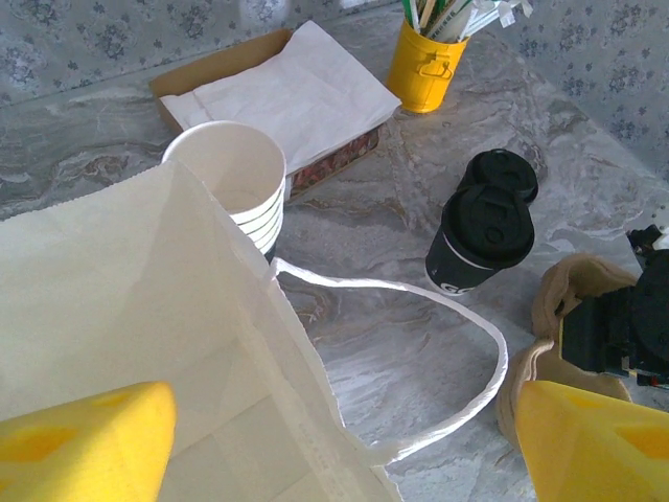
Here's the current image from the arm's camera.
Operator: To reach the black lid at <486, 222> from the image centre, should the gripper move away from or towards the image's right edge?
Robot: towards
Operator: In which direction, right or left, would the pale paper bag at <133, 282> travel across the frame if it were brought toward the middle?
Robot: right
